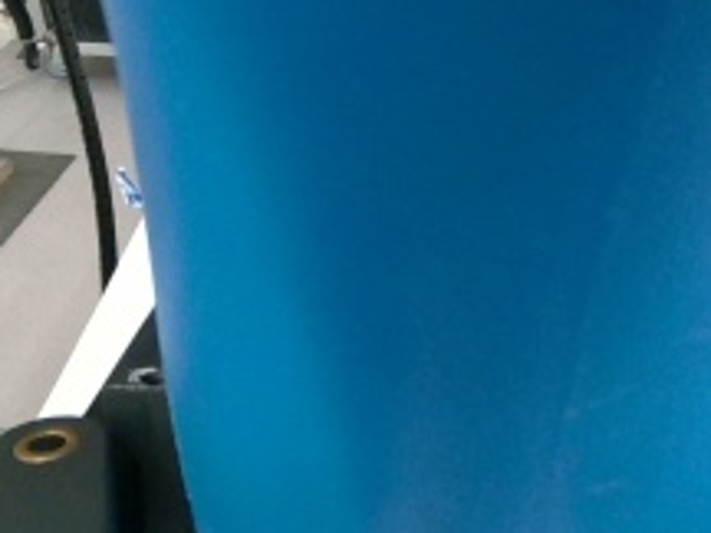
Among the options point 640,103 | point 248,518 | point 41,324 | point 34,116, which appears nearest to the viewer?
point 640,103

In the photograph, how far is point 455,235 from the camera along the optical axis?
0.043 m

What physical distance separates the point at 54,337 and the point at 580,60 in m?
1.279

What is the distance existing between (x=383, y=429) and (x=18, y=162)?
5.890 ft

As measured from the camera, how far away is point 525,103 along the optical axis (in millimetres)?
39

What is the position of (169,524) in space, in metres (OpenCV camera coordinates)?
(-0.021, 0.029, 0.079)

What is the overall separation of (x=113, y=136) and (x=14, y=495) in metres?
1.810

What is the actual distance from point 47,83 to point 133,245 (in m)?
1.932

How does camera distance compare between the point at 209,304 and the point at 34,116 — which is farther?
the point at 34,116

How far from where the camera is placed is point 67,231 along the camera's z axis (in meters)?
1.440

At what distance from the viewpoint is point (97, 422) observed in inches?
2.98

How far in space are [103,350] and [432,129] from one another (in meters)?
0.228

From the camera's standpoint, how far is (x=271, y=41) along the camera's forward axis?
0.130 ft

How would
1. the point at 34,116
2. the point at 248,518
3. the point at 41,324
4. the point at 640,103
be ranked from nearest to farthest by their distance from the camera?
the point at 640,103 → the point at 248,518 → the point at 41,324 → the point at 34,116

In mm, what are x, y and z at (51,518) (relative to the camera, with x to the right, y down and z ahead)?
(-27, 22, 62)

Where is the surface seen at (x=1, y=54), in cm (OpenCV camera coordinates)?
(-107.9, -64.7, 215.8)

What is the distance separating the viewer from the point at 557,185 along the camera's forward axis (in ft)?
0.135

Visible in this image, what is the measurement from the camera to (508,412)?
0.162 feet

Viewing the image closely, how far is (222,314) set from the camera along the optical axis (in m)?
0.052

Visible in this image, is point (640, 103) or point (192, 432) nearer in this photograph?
point (640, 103)

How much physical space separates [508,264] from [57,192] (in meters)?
1.661

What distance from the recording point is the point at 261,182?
4.4cm

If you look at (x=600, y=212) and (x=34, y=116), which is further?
(x=34, y=116)
